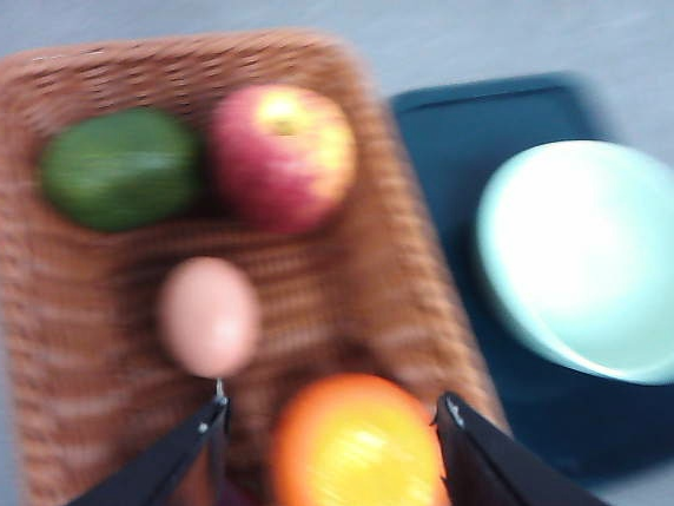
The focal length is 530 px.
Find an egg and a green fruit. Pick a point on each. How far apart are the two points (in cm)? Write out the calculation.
Egg: pixel (209, 307), depth ≈ 25.5 cm
Green fruit: pixel (119, 171), depth ≈ 25.6 cm
Offset in the image plane ≈ 7.8 cm
Depth offset = 25.6 - 25.5 = 0.1 cm
Total distance = √(offset in the image plane² + depth offset²) = √(7.8² + 0.1²) = 7.8 cm
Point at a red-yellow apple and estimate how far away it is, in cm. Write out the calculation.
Position in the image: (282, 138)
Edges: (283, 85), (283, 231)
Apparent size = 231 - 85 = 146 px
True size ≈ 7.4 cm
Depth = focal length · true size / apparent size = 530 · 7.4 / 146 = 26.9 cm
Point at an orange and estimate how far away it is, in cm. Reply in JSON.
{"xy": [355, 457], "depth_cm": 22.7}
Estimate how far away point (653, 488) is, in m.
0.321
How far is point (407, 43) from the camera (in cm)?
39.1
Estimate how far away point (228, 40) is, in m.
0.285
